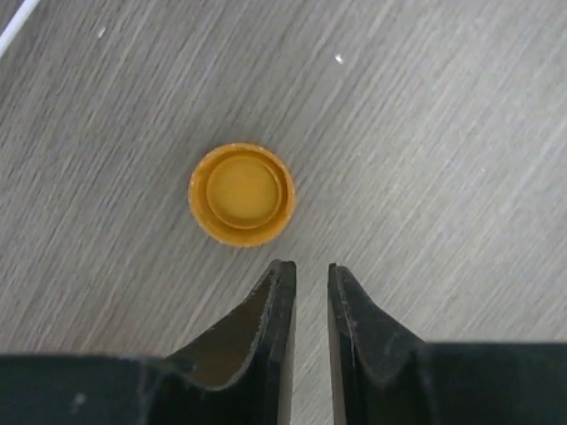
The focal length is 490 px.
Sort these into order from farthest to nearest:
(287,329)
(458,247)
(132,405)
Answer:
(458,247) > (287,329) > (132,405)

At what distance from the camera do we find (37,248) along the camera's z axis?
0.21 metres

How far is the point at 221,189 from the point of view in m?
0.20

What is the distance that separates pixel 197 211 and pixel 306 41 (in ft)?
0.25

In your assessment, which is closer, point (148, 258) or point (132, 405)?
point (132, 405)

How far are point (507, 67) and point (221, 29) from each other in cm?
11.1

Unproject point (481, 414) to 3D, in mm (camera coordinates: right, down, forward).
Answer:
(13, 13, 31)

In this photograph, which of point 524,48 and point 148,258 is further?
point 148,258

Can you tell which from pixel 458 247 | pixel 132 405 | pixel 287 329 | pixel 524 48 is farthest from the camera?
pixel 458 247

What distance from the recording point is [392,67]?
187mm

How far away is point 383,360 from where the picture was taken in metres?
0.07

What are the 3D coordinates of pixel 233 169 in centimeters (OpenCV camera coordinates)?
(-1.9, -1.7, 19.8)

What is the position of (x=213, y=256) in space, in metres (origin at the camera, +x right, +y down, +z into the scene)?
(-0.029, 0.018, 0.210)

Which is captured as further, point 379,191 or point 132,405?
point 379,191

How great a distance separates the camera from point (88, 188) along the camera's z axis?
20.6 cm

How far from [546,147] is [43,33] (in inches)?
7.91

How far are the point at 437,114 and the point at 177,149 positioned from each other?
0.341 feet

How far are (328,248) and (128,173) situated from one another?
0.284 ft

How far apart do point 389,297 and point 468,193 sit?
0.181ft

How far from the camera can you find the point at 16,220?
0.21 m

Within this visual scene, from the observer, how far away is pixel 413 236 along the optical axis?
202 mm

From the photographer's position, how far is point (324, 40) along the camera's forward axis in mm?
186

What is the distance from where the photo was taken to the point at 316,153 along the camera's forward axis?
0.20 metres
